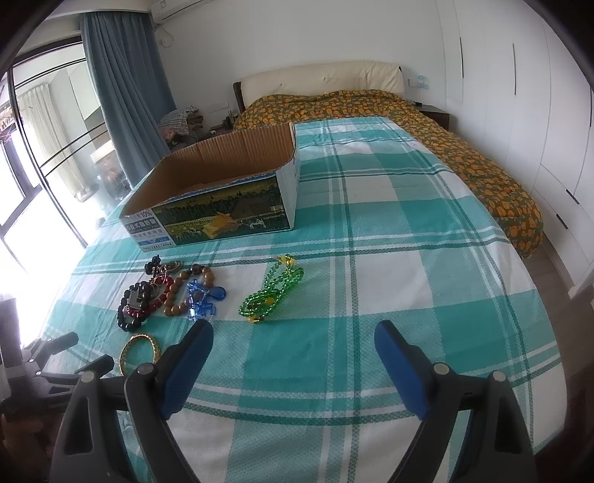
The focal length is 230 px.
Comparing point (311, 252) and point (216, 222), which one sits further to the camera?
point (216, 222)

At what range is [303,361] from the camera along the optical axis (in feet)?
0.59

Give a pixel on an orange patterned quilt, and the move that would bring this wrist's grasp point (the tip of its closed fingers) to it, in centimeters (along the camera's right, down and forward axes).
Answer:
[463, 148], offset (101.6, -68.2, 83.0)

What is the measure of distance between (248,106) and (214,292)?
2372mm

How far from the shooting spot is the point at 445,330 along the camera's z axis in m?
0.17

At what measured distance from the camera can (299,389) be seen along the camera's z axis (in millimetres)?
164

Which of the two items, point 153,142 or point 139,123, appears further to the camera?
point 153,142

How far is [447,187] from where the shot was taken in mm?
299

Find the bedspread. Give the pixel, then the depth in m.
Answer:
[390, 260], 0.234 m

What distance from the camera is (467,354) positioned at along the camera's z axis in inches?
5.66

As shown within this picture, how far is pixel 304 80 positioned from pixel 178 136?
4.562 ft

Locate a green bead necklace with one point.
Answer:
(273, 295)

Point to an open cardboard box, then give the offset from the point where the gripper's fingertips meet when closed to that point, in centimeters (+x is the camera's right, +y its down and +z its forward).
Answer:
(219, 193), offset (-8.9, -11.2, 12.7)

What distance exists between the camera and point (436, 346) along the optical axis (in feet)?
0.52

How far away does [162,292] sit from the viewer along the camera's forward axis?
26.7cm

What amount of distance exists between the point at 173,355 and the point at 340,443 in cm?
14.0

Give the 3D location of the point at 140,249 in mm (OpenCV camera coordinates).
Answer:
(-279, -13, 351)

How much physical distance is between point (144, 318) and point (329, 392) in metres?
0.23

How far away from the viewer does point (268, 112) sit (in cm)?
175.5

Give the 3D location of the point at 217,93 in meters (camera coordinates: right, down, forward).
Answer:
(-0.842, -1.826, 1.957)

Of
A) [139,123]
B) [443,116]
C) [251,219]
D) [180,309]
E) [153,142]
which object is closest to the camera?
[180,309]

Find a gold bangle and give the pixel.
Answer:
(140, 350)
